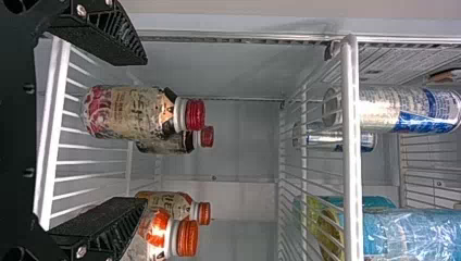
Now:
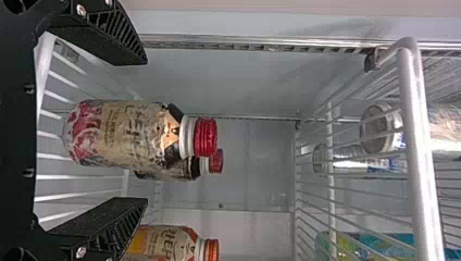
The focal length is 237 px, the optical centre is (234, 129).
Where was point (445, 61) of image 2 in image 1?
[393, 50]
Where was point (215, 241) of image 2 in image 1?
[207, 204]
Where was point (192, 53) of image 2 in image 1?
[183, 45]
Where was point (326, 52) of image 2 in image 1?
[293, 44]
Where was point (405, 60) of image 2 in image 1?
[345, 53]
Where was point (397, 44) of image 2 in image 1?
[343, 39]
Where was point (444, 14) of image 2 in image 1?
[378, 16]
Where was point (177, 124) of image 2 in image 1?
[172, 104]
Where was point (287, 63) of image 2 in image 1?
[263, 52]
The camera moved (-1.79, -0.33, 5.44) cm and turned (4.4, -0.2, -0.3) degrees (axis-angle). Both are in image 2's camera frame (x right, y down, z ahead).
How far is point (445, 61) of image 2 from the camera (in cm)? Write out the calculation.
Same point in image 1: (393, 50)
Lens distortion: small
With the camera's turn undone = (393, 50) rotated by (-4.4, 0.2, 0.3) degrees = (391, 70)
Parallax in x = 391 - 445 = -54 px
Pixels from centre = 391 - 234 = 157 px
Depth = (focal length * move right - pixels from centre * move ahead) / parallax = (237 * (-1.79) - 157 * 5.44) / (-54) = (-424.23 - 854.08) / (-54) = -1278.31 / (-54) = 23.7 cm
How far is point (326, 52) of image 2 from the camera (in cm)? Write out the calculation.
Same point in image 1: (293, 44)
Lens distortion: small
With the camera's turn undone = (293, 44) rotated by (-4.4, 0.2, 0.3) degrees = (293, 64)
Parallax in x = 293 - 326 = -33 px
Pixels from centre = 293 - 234 = 59 px
Depth = (focal length * move right - pixels from centre * move ahead) / parallax = (237 * (-1.79) - 59 * 5.44) / (-33) = (-424.23 - 320.96) / (-33) = -745.19 / (-33) = 22.6 cm
